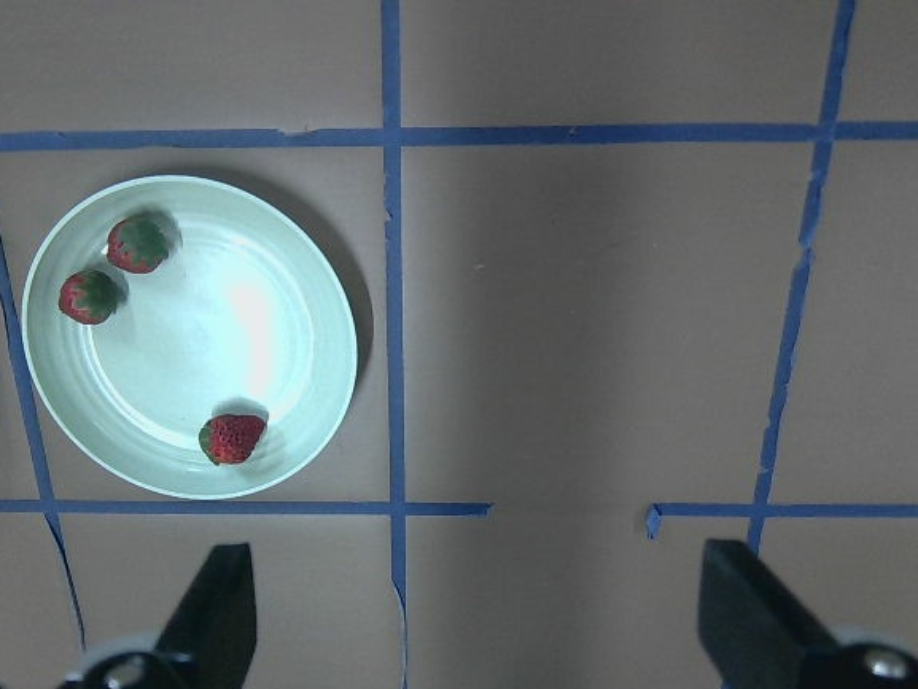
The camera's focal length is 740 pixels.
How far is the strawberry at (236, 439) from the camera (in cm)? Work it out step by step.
Actual size ≈ 3.5 cm
Edges: (199, 439), (258, 439)
Apparent size = 258 - 199 = 59 px
Distance = focal length * actual size / apparent size = 740 * 3.5 / 59 = 43.9 cm
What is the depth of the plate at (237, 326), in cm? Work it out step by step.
Actual size ≈ 19.5 cm
Edges: (24, 337), (355, 337)
Apparent size = 355 - 24 = 331 px
Distance = focal length * actual size / apparent size = 740 * 19.5 / 331 = 43.6 cm
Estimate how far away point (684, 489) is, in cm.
48.3
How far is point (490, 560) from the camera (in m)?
0.506
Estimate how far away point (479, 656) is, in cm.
53.5
